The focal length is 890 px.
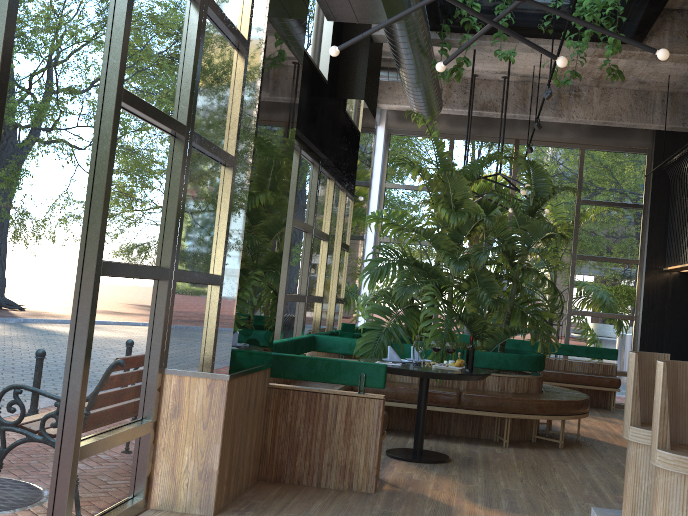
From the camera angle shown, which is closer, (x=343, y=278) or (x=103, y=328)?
(x=103, y=328)

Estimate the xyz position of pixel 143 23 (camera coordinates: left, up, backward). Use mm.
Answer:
(1005, 1179, -4507)

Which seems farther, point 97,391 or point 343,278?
point 343,278

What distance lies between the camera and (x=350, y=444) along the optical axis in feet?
19.5

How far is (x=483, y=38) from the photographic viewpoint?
895 cm

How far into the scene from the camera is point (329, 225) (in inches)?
357

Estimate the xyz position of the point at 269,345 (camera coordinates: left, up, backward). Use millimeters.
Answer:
(490, -580, -5975)

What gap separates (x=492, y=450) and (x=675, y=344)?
18.0 feet

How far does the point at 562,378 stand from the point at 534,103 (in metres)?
3.83

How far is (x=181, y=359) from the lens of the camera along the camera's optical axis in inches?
201

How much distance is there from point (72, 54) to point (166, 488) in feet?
8.17

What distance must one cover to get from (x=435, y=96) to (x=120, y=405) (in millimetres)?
6263

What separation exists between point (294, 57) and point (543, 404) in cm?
420

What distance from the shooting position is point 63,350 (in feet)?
13.2

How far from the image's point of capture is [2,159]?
11.1 ft

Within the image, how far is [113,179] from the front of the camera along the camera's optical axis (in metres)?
4.35

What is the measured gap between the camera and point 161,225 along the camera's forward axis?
5.04m

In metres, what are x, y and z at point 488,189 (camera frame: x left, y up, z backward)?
(-2.15, 1.02, -13.07)

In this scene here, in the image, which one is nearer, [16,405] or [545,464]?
[16,405]

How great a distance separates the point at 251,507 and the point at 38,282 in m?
2.18

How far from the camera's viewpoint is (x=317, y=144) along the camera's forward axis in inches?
331

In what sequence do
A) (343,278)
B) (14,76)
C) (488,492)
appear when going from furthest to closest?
(343,278) → (488,492) → (14,76)

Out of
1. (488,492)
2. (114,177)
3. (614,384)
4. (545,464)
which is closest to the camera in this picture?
(114,177)
